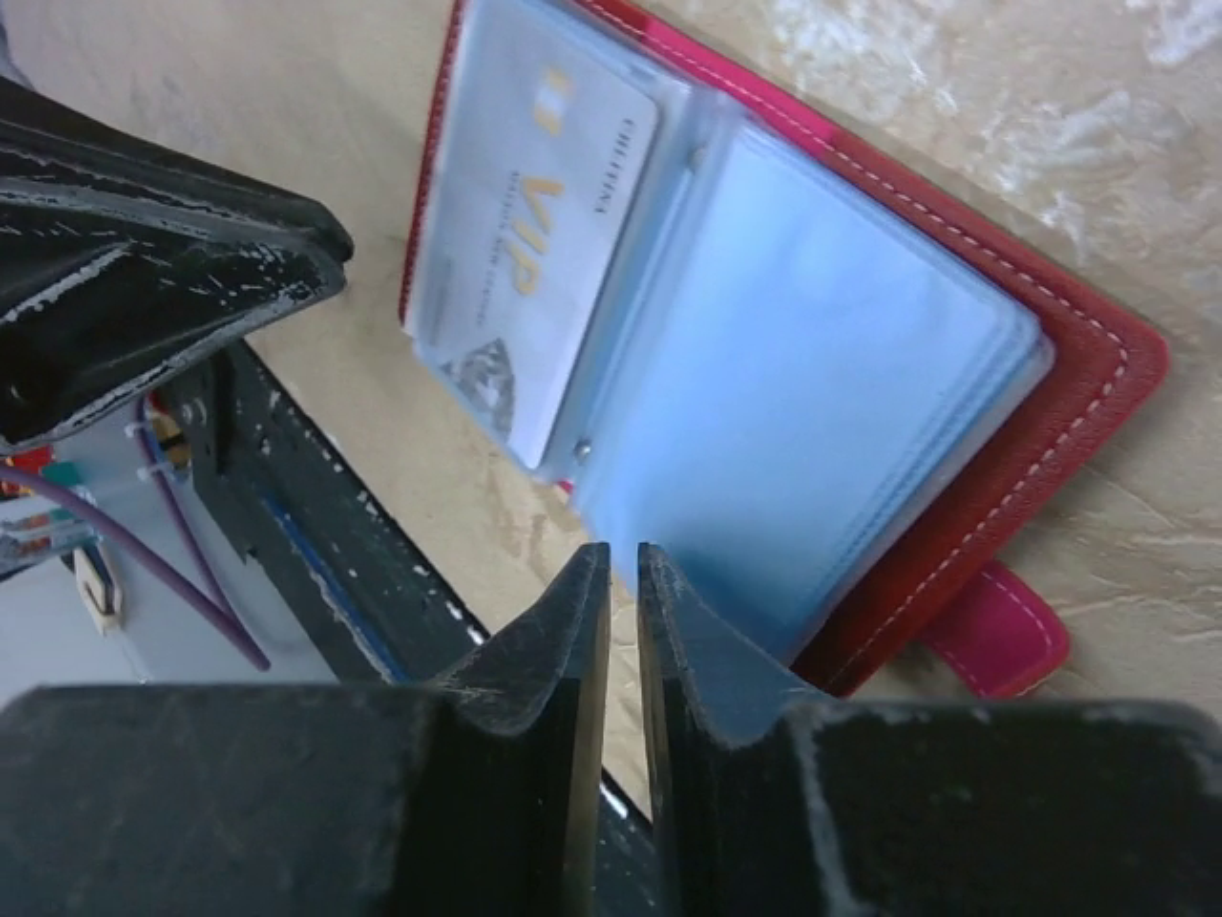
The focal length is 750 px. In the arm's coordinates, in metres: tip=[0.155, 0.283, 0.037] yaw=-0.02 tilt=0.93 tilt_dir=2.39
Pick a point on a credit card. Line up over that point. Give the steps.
Credit card: at (548, 132)
Going straight down, the gripper lands at: (692, 529)
Offset right in the image ≈ -0.027 m
Offset up in the image ≈ 0.080 m
Image right, in the arm's axes = (cos(yaw), sin(yaw)) = (cos(-0.02), sin(-0.02)) = (1.000, -0.020)
Image up, in the arm's axes = (-sin(yaw), cos(yaw)) = (0.020, 1.000)
Move = offset right · image right + offset up · image up = -0.027 · (1.000, -0.020) + 0.080 · (0.020, 1.000) = (-0.025, 0.081) m
New position = tip + move = (0.155, 0.283) + (-0.025, 0.081) = (0.130, 0.364) m
Length of the move = √((-0.025)² + 0.081²) = 0.085 m
Already lined up (within 0.02 m)? 0.085 ≥ 0.02, so no
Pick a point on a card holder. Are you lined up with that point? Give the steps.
Card holder: at (812, 344)
Going straight down, the gripper lands at: (692, 529)
Offset right in the image ≈ 0.033 m
Offset up in the image ≈ 0.045 m
Image right, in the arm's axes = (cos(yaw), sin(yaw)) = (cos(-0.02), sin(-0.02)) = (1.000, -0.020)
Image up, in the arm's axes = (-sin(yaw), cos(yaw)) = (0.020, 1.000)
Move = offset right · image right + offset up · image up = 0.033 · (1.000, -0.020) + 0.045 · (0.020, 1.000) = (0.034, 0.044) m
New position = tip + move = (0.155, 0.283) + (0.034, 0.044) = (0.189, 0.327) m
Length of the move = √(0.034² + 0.044²) = 0.056 m
Lined up (within 0.02 m)? 0.056 ≥ 0.02, so no
